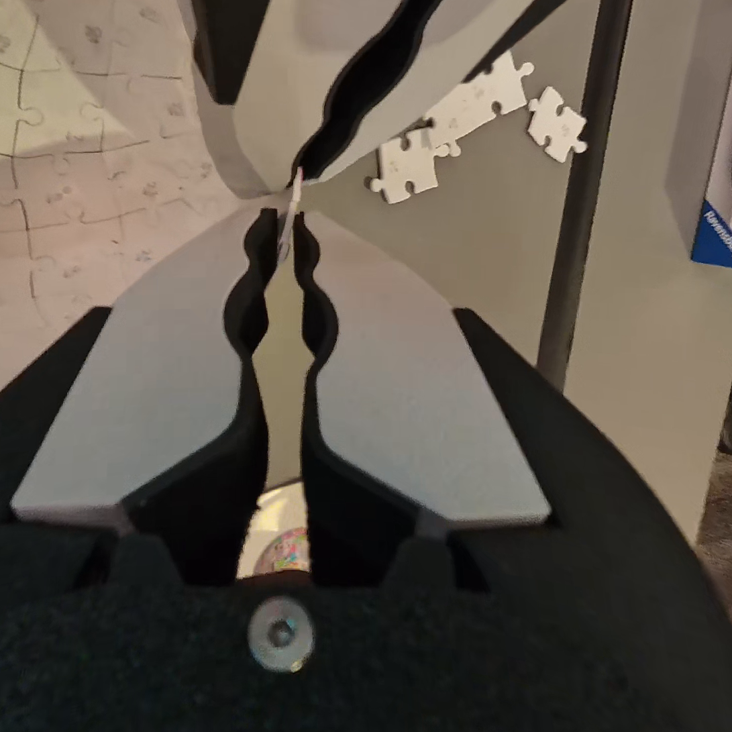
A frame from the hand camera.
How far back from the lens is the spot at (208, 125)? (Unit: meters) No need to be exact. 0.10 meters
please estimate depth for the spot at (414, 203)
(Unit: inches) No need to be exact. 10 inches
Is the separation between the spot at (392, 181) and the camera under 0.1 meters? no
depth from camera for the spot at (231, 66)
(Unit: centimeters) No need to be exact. 8 centimeters
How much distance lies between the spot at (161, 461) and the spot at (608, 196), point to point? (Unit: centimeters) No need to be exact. 30 centimeters
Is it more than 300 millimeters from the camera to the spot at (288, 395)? no
